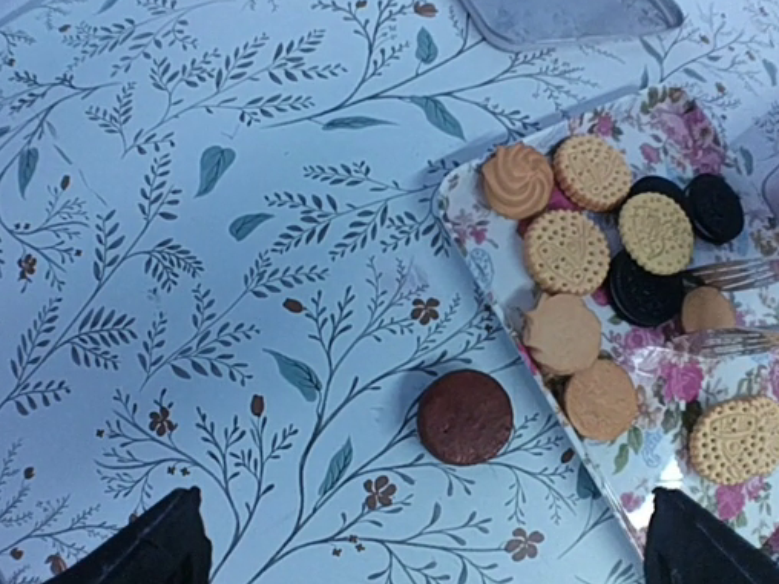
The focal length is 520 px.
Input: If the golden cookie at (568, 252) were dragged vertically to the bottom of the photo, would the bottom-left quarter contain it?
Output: No.
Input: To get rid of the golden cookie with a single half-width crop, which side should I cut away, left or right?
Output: Right.
